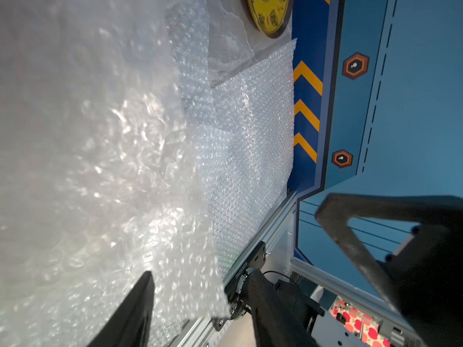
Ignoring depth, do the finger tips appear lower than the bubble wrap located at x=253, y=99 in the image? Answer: Yes.
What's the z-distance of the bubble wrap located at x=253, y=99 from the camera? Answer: 0.32 m.
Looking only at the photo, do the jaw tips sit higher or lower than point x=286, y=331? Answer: Higher.
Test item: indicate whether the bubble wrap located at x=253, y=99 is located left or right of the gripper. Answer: Right.
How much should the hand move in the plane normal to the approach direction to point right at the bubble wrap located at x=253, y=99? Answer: 0.08 m right / 0.04 m up.
